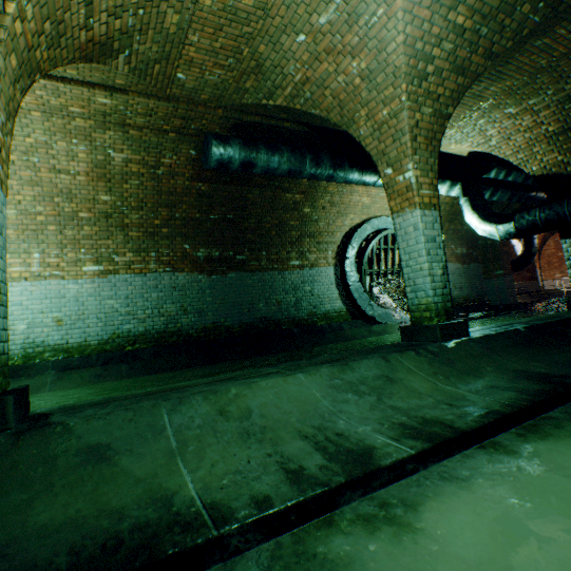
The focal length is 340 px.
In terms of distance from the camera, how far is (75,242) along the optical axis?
22.6ft

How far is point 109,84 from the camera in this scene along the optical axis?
16.7 feet

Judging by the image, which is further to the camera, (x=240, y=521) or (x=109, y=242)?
(x=109, y=242)

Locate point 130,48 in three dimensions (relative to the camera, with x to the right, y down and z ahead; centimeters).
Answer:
(-196, -299, 421)

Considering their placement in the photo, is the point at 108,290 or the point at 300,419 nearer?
the point at 300,419

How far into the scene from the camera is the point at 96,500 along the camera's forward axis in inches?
68.9

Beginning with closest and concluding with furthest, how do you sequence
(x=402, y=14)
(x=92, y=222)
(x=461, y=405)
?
1. (x=461, y=405)
2. (x=402, y=14)
3. (x=92, y=222)

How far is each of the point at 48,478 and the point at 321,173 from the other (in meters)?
6.65

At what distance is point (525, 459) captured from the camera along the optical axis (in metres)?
2.11

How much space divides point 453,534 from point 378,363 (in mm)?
2129

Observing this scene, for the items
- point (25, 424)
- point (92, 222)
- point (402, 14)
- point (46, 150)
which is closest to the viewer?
point (25, 424)

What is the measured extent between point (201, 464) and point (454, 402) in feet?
6.99

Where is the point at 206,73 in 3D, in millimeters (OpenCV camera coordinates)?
(-1217, -3246, 5141)

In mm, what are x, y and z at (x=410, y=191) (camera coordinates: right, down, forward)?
(1721, -1303, 4735)

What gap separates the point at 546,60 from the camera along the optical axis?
5889mm

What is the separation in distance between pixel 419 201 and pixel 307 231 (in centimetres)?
516

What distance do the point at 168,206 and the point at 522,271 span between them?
84.9ft

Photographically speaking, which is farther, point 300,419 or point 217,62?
point 217,62

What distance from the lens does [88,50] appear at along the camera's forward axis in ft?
12.3

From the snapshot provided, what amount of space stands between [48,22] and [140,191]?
441 cm

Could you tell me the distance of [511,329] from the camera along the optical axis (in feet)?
16.4

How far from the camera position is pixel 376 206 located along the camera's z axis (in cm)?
1058

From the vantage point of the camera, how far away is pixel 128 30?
3929 millimetres
